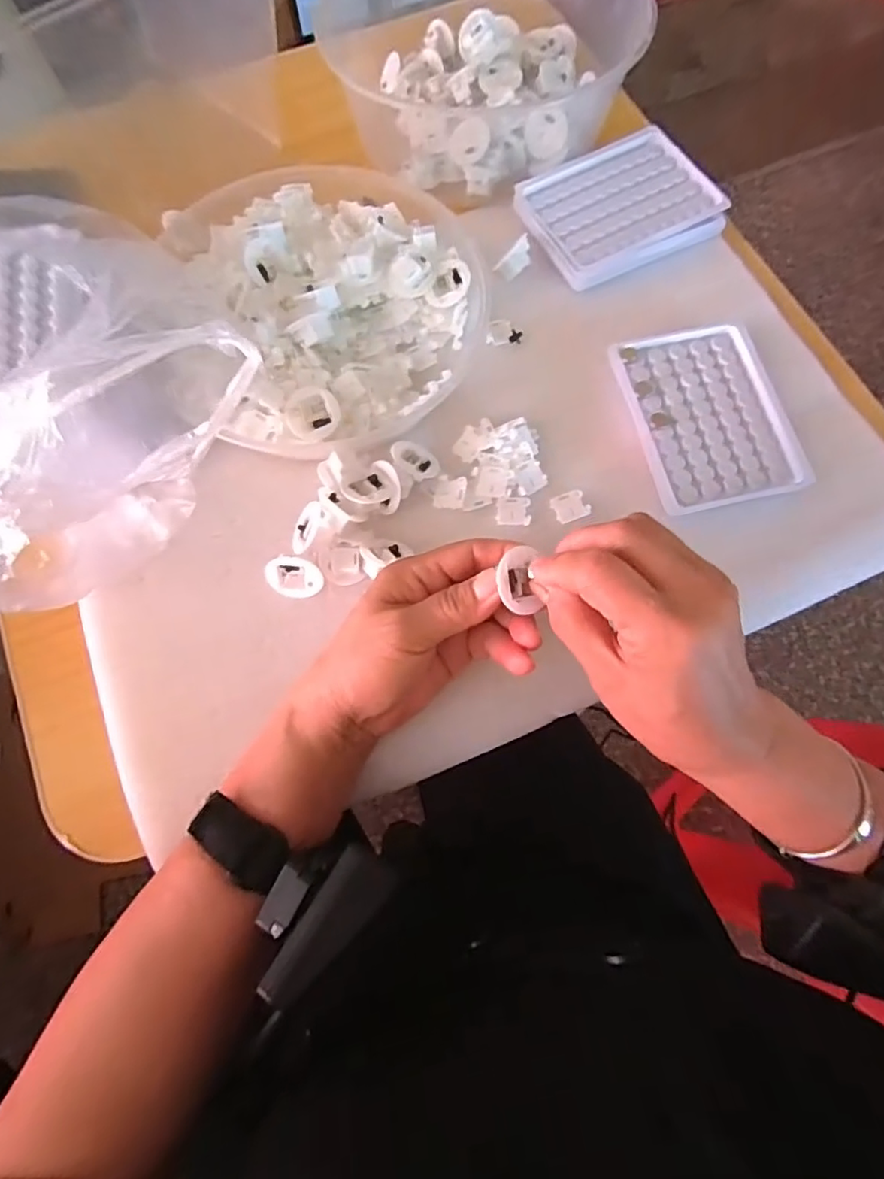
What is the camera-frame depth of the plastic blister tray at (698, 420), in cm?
37.3
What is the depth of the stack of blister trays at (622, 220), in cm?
42.1
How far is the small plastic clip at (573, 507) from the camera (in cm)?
36.2
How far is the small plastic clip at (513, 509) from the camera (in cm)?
35.9
